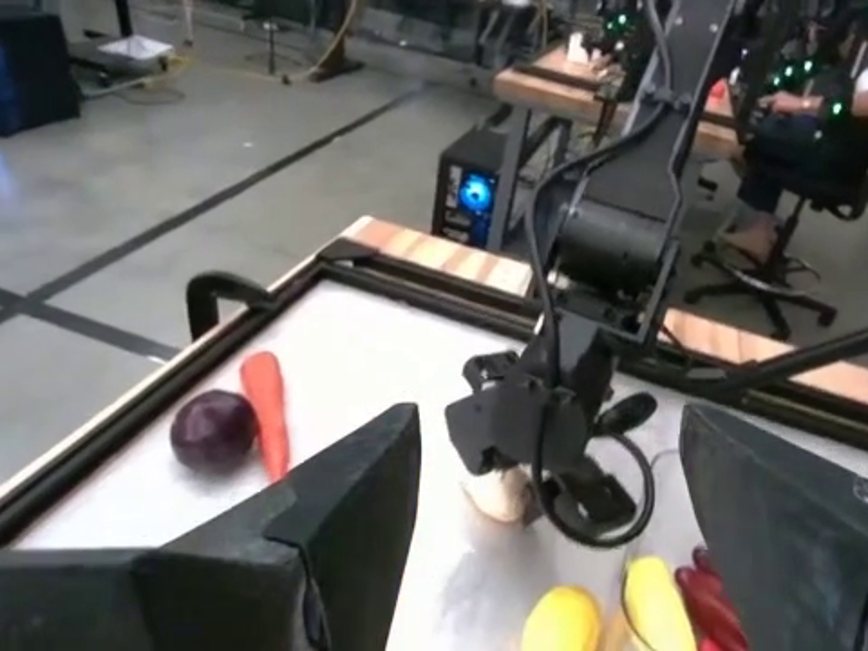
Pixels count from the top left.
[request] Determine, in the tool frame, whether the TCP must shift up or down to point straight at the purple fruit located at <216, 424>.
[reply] down
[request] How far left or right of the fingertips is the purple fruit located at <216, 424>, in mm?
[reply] 236 millimetres to the left
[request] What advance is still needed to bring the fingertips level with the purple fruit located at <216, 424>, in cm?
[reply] 31.5 centimetres
